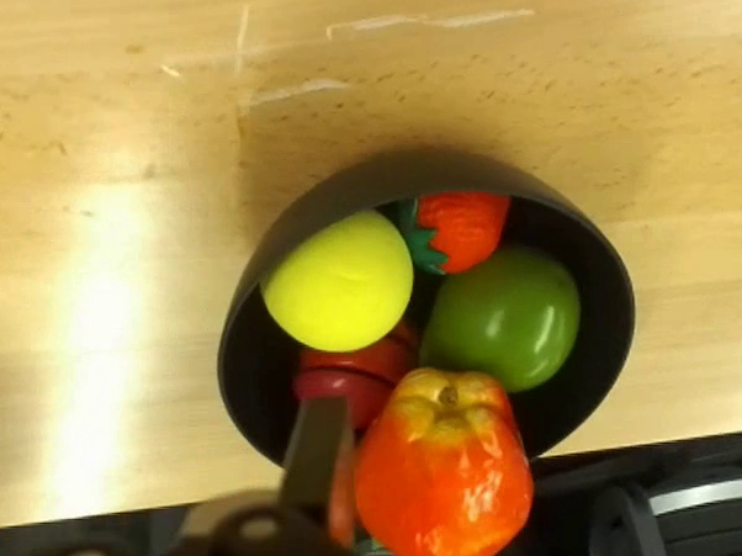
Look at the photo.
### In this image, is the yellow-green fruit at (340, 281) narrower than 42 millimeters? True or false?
False

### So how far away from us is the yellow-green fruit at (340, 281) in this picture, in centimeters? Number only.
34.0

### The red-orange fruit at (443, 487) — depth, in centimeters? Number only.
35.1

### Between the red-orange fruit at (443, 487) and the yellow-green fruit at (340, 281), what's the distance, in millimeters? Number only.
88

